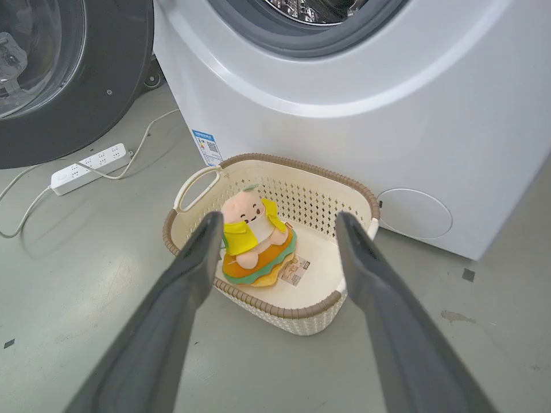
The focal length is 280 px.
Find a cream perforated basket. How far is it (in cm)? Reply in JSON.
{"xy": [311, 193], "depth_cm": 49.9}
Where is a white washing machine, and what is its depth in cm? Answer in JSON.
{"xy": [416, 93], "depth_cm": 30.9}
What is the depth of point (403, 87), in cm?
32.3
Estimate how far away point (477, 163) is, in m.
0.325
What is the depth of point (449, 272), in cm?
46.3
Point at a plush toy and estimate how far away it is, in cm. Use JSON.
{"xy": [258, 237], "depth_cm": 44.2}
